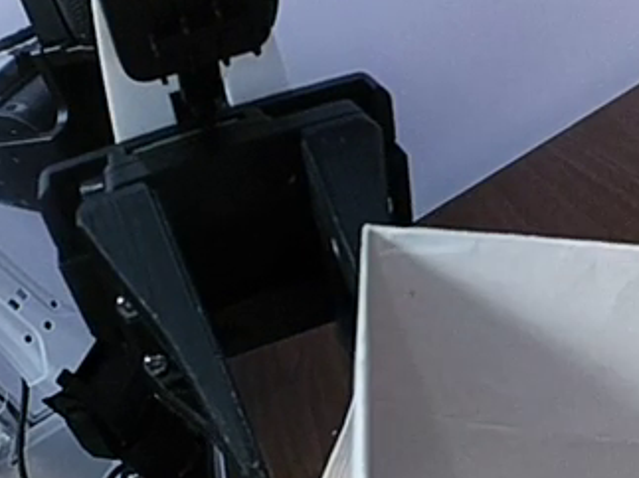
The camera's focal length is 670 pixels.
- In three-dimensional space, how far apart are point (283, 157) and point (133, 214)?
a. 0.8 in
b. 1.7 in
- b
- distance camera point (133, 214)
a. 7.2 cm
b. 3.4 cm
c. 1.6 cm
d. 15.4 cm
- d
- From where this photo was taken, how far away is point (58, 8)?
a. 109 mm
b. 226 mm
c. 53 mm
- b
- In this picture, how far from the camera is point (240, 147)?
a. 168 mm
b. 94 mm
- a
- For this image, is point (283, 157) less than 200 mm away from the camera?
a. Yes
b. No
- a
